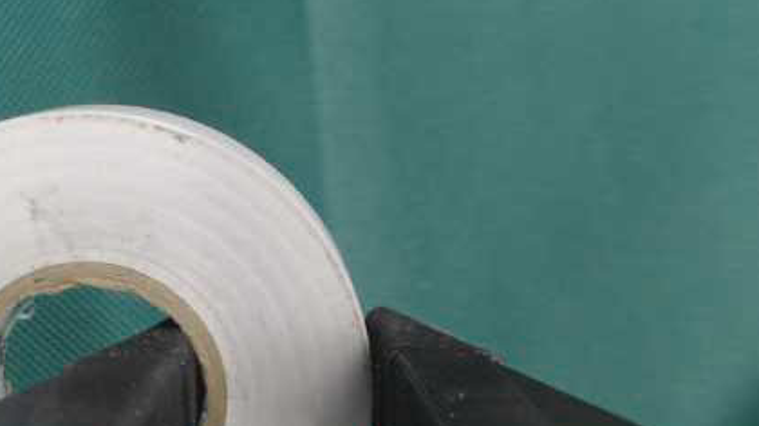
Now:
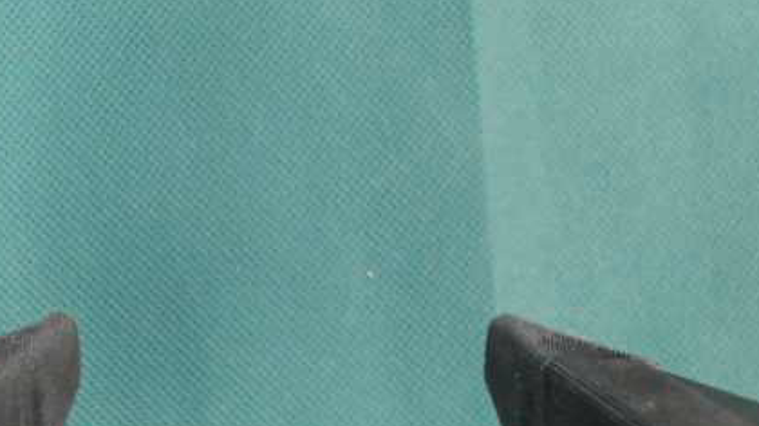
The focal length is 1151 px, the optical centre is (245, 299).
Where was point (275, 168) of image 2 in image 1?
hidden
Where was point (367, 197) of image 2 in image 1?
hidden
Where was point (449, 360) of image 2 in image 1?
hidden
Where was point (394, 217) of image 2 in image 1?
hidden
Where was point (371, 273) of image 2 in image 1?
hidden
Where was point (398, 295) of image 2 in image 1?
hidden
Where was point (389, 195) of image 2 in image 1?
hidden
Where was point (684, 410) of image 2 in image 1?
on the gripper
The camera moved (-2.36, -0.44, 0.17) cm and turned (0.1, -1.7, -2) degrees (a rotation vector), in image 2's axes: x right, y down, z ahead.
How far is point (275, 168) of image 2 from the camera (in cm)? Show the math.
Match in image 1: hidden, so can't triangulate
Depth by eye ≈ 22.2 cm
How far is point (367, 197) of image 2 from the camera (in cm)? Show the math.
Match in image 1: hidden, so can't triangulate
Depth by eye ≈ 22.2 cm
